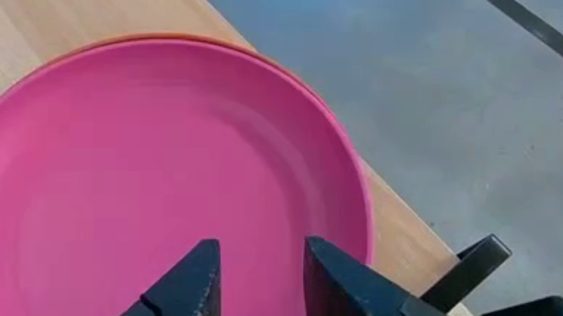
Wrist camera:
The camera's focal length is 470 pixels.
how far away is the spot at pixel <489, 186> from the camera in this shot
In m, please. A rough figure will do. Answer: Roughly 1.40 meters.
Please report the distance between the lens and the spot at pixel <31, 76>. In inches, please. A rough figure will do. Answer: The spot at pixel <31, 76> sits about 9 inches away.
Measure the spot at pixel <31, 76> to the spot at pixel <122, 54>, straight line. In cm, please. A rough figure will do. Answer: Best guess: 5 centimeters.
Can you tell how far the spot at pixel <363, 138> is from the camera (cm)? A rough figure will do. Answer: Close to 144 centimeters.
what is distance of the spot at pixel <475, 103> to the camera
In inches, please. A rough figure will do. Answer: 60 inches, roughly.
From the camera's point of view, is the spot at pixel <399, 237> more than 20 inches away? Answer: No.
